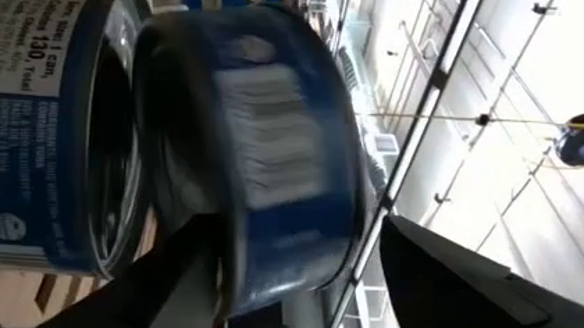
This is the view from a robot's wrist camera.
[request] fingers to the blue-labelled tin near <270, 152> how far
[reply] 0.023 meters.
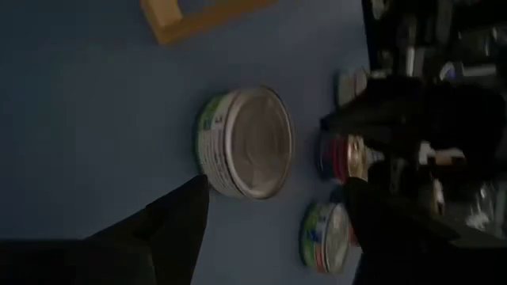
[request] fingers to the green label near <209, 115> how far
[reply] 0.094 meters.
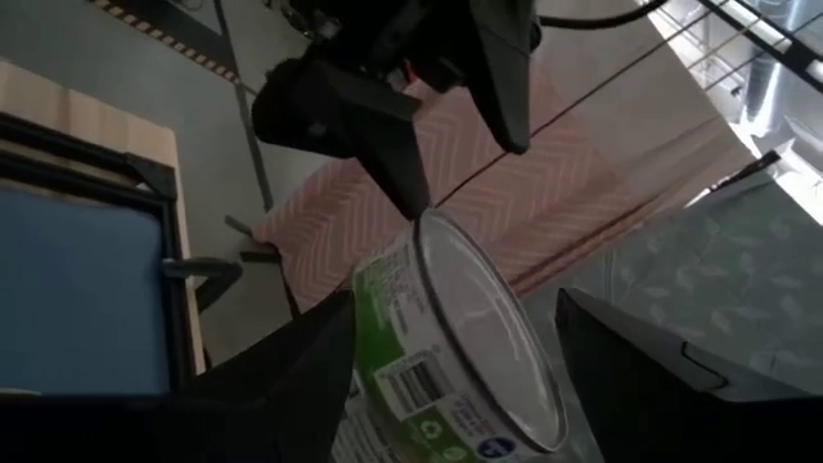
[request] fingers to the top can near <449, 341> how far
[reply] 0.010 meters.
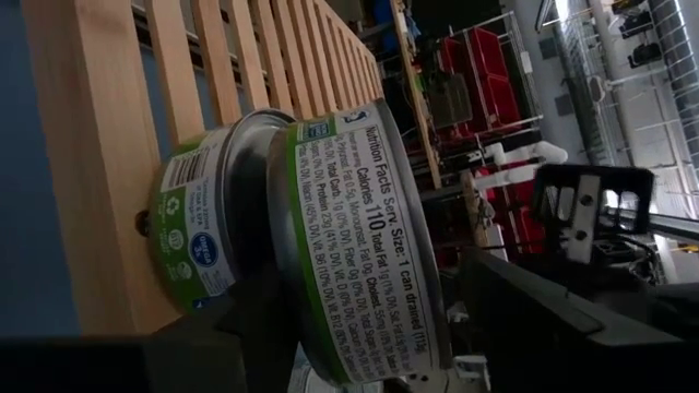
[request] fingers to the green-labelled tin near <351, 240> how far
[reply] 0.026 meters.
